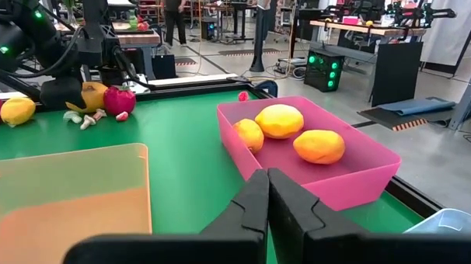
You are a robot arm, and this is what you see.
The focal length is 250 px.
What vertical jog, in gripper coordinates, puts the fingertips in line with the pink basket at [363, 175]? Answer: down by 8.7 centimetres
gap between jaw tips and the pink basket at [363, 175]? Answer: around 23.1 centimetres
